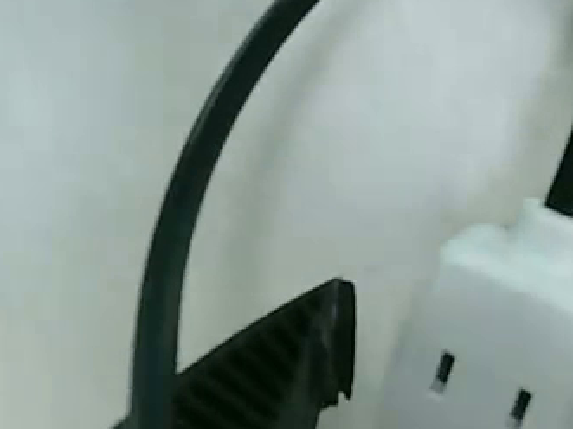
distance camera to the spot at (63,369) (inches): 7.8
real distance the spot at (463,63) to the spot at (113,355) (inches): 4.2
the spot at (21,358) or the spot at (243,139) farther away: spot at (21,358)
